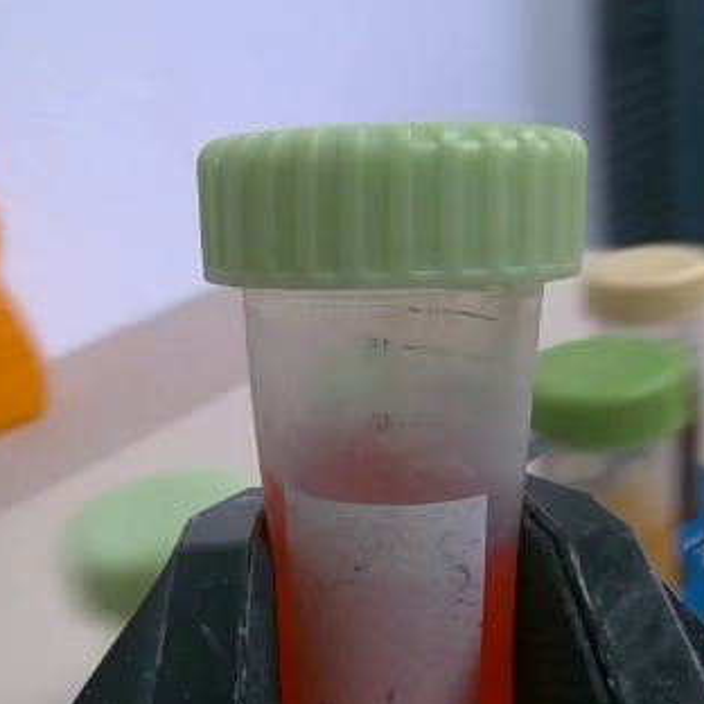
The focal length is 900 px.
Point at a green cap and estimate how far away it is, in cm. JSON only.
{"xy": [386, 204], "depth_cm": 6.5}
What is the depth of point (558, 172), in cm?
6.8
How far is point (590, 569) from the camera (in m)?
0.074
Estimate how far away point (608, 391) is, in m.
0.167
